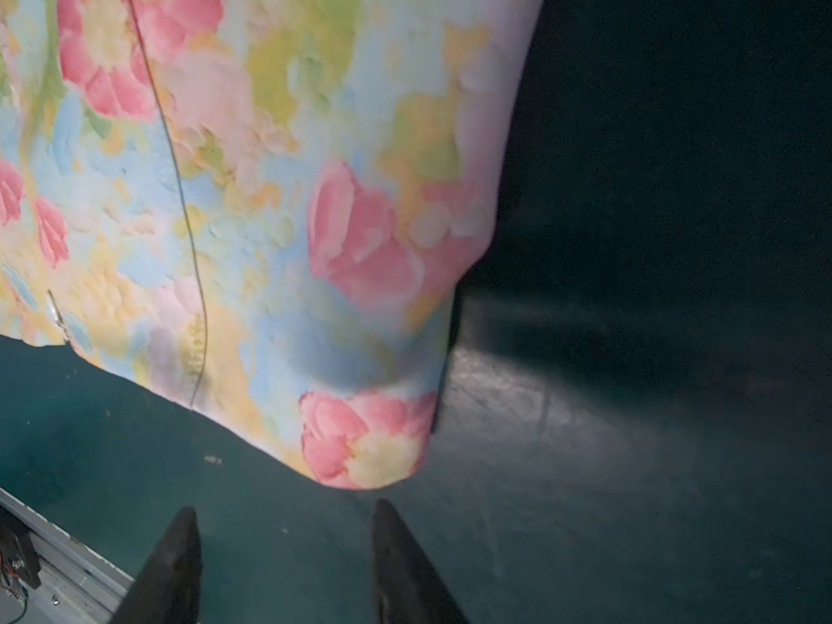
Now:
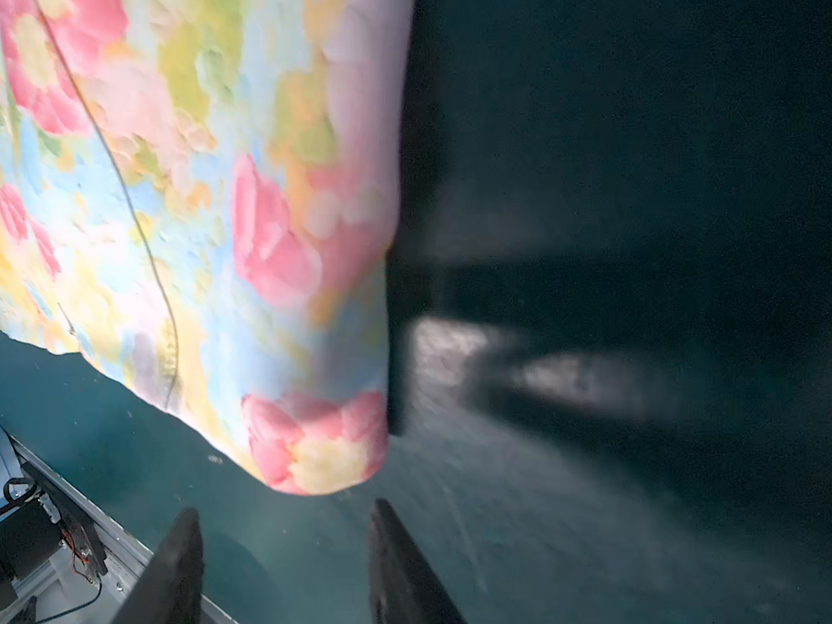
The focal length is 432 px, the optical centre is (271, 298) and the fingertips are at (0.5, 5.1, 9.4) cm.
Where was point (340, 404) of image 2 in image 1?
[408, 403]
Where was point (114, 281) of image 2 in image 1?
[138, 272]
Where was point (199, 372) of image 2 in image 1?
[237, 369]
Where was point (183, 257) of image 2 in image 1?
[233, 254]
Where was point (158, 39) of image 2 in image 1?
[252, 38]
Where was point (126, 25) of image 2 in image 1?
[220, 20]
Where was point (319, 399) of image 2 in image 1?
[393, 398]
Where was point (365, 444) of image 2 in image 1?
[418, 441]
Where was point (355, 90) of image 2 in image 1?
[483, 118]
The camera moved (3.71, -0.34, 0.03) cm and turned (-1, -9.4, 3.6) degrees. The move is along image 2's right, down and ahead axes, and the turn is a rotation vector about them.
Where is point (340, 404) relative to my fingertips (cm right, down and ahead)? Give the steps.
Match in image 1: (408, 403)
Lens distortion: small
Corrected for the turn = (408, 403) rotated by (1, 9.4, -3.6) degrees = (497, 390)
Disparity in x = 497 − 340 = 157 px
Pixels from centre = 497 − 271 = 226 px
Depth = (focal length × move right − pixels from centre × move ahead) ÷ disparity = (432 × 3.71 − 226 × 0.03) ÷ 157 = (1602.72 − 6.78) ÷ 157 = 1595.94 ÷ 157 = 10.2 cm
Right of the camera ≈ 1.6 cm
Down from the camera ≈ 2.3 cm
From the fingertips = (right, down, depth) − fingertips = (1.6, 2.3, 10.2) − (0.5, 5.1, 9.4) = (1.1, -2.8, 0.8) cm
Between the fingers? no
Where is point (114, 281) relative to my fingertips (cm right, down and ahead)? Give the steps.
Match in image 1: (138, 272)
Lens distortion: small
Corrected for the turn = (138, 272) rotated by (1, 9.4, -3.6) degrees = (211, 271)
Disparity in x = 211 − 114 = 97 px
Pixels from centre = 211 − 271 = -60 px
Depth = (focal length × move right − pixels from centre × move ahead) ÷ disparity = (432 × 3.71 − (-60) × 0.03) ÷ 97 = (1602.72 − (-1.8)) ÷ 97 = 1604.52 ÷ 97 = 16.5 cm
Right of the camera = (x − centre x) × depth ÷ focal length = (114 − 271) × 16.5 ÷ 432 = -6.0 cm
Down from the camera = (y − centre y) × depth ÷ focal length = (281 − 298) × 16.5 ÷ 432 = -0.6 cm
From the fingertips = (right, down, depth) − fingertips = (-6.0, -0.6, 16.5) − (0.5, 5.1, 9.4) = (-6.5, -5.7, 7.1) cm
Between the fingers? no
